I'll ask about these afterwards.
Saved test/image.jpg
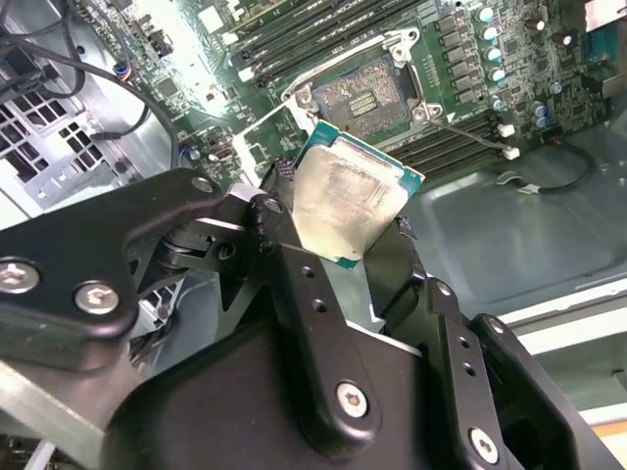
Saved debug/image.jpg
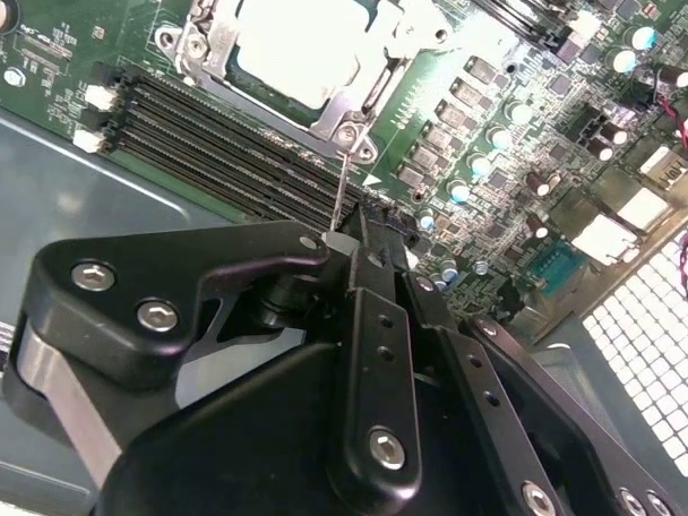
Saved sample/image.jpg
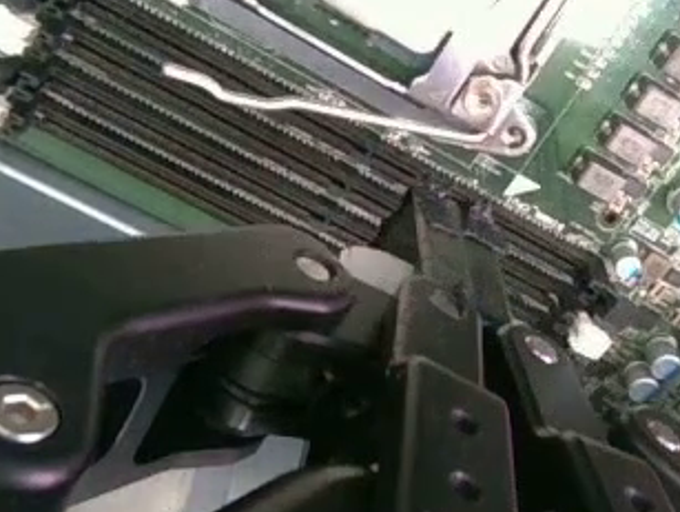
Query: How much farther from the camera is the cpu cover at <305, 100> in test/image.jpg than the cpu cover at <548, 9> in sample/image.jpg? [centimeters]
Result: 9.3 centimeters
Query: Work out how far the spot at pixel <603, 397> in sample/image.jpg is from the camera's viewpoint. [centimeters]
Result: 23.6 centimeters
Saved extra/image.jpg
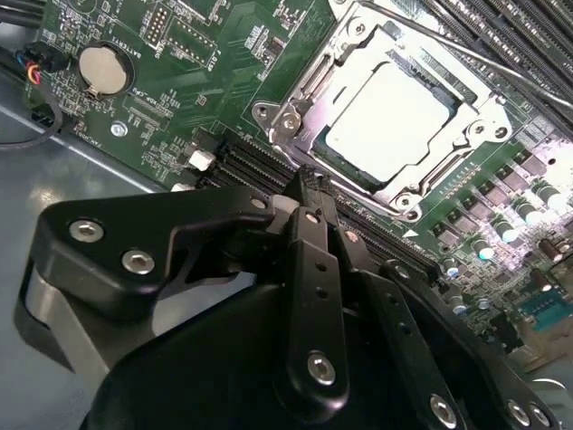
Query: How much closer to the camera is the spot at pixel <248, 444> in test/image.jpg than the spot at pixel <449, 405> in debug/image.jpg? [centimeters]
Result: 3.1 centimeters
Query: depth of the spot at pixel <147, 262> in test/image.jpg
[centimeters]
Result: 9.0 centimeters
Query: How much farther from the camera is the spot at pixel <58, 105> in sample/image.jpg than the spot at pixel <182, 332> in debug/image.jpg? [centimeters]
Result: 13.4 centimeters
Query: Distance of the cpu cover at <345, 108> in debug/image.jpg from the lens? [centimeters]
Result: 18.4 centimeters
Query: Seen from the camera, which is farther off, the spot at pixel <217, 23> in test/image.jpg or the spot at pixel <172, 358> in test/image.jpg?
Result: the spot at pixel <172, 358> in test/image.jpg
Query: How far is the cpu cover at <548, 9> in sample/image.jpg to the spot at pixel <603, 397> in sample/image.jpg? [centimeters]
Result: 10.9 centimeters
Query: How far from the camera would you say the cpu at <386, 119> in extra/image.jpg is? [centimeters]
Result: 15.5 centimeters
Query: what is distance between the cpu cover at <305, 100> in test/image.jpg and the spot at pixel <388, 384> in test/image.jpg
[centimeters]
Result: 23.4 centimeters
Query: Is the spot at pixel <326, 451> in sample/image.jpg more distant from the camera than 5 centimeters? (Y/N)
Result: Y
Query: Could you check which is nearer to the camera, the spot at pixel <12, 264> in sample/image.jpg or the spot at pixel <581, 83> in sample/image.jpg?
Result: the spot at pixel <12, 264> in sample/image.jpg
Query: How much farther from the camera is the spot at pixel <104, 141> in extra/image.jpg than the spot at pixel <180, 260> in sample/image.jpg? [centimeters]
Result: 7.5 centimeters
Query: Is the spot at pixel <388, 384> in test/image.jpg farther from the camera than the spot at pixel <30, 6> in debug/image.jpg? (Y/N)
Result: N
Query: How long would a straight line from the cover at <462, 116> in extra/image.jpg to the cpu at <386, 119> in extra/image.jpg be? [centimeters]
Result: 3.2 centimeters
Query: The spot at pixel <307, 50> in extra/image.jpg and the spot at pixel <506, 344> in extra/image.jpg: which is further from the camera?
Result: the spot at pixel <506, 344> in extra/image.jpg
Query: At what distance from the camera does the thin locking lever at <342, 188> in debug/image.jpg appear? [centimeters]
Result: 20.6 centimeters
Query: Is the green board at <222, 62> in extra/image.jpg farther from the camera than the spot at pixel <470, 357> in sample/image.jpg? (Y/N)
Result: Y
